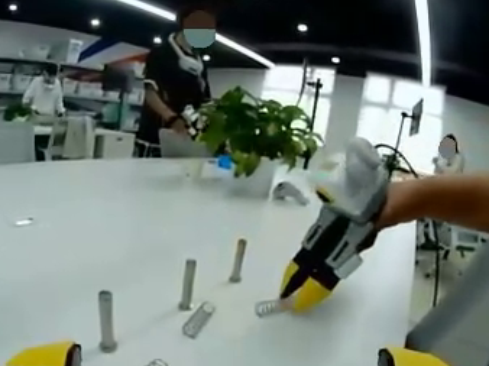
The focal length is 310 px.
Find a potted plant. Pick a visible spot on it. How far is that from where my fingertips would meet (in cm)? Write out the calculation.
Where the fingertips would meet: pixel (245, 352), depth: about 11.6 cm
Potted plant: pixel (264, 135), depth: about 85.2 cm
Forward = object depth - fingertip depth = 85.2 - 11.6 = 73.6 cm
Right of the fingertips: about 7.4 cm
Down from the fingertips: about -26.6 cm
Straight-line distance = sqrt(forward^2 + right^2 + down^2) = sqrt(73.6^2 + 7.4^2 + (-26.6)^2) = 78.6 cm
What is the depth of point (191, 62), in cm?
153.4
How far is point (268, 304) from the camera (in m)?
0.348
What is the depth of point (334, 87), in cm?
504.2
